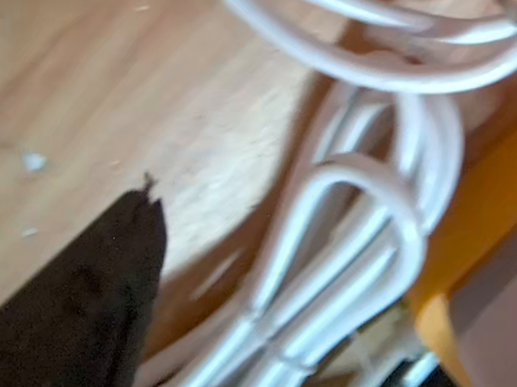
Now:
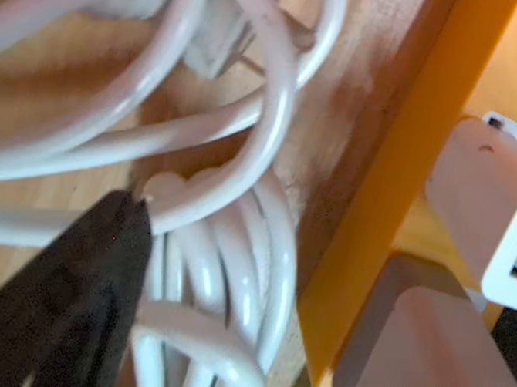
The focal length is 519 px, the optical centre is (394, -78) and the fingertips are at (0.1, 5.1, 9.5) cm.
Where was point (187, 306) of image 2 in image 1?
[375, 159]
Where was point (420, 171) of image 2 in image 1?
out of view
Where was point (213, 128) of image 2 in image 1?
[443, 33]
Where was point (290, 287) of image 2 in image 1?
[446, 194]
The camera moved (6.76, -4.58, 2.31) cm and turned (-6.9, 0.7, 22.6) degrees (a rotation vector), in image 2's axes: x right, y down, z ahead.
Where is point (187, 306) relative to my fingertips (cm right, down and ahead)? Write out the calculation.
Match in image 1: (375, 159)
Lens distortion: small
Without the rotation = (375, 159) rotated by (6.9, -0.7, -22.6) degrees = (446, 79)
Parallax in x = 446 - 187 = 259 px
Pixels from centre = 446 - 394 = 52 px
Depth = (focal length * move right - pixels from centre * move ahead) / parallax = (519 * 6.76 - 52 * 2.31) / 259 = (3508.44 - 120.12) / 259 = 3388.32 / 259 = 13.1 cm
Right of the camera: about -5.2 cm
Down from the camera: about 9.1 cm
Offset = (right, down, depth) - fingertips = (-5.2, 9.1, 13.1) - (0.1, 5.1, 9.5) = (-5.3, 4.0, 3.6) cm
Between the fingers? no
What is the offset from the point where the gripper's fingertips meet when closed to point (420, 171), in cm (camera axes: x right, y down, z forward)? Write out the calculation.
Match in image 1: out of view, so can't triangulate
Estimated depth: about 15.4 cm
Right of the camera: about 0.8 cm
Down from the camera: about 6.9 cm
Offset = (right, down, depth) - fingertips = (0.8, 6.9, 15.4) - (0.1, 5.1, 9.5) = (0.7, 1.8, 5.9) cm
Between the fingers? no
